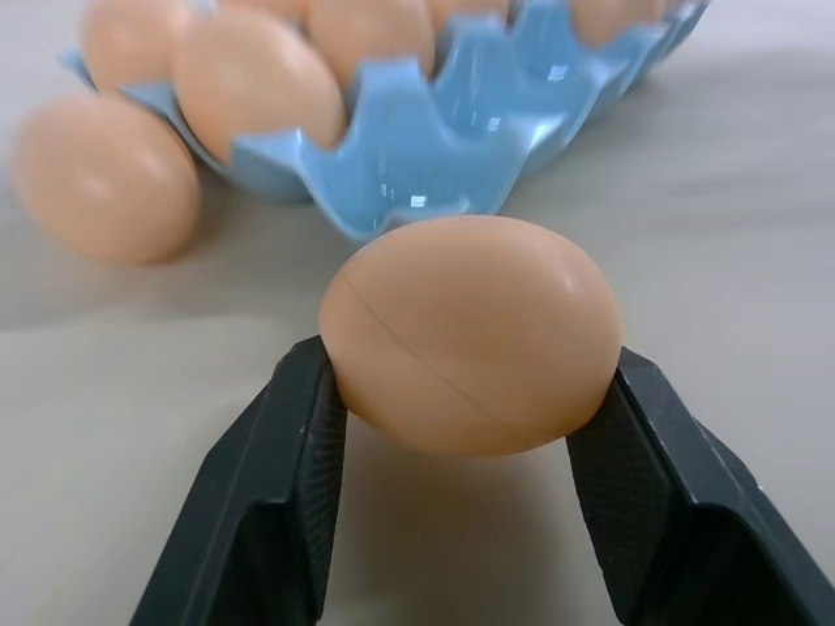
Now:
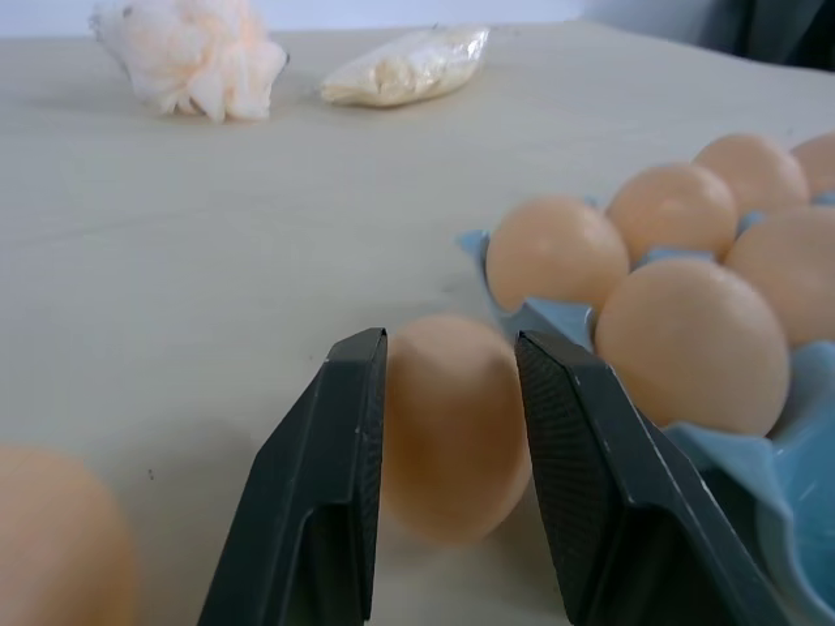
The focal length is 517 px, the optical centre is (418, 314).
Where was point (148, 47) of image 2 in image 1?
out of view
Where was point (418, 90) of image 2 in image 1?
out of view
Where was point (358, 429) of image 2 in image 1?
on the gripper
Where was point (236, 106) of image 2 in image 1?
out of view
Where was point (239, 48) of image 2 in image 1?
out of view
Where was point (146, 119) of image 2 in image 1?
out of view
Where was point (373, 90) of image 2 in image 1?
out of view
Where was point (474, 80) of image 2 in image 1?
out of view
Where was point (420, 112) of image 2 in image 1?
out of view
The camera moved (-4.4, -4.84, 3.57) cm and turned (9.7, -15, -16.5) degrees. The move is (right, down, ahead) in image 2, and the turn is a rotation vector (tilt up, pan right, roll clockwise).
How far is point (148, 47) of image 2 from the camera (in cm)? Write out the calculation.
Same point in image 1: out of view, so can't triangulate
Depth ~ 29.1 cm
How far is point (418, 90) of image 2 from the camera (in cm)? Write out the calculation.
Same point in image 1: out of view, so can't triangulate
Depth ~ 36.6 cm
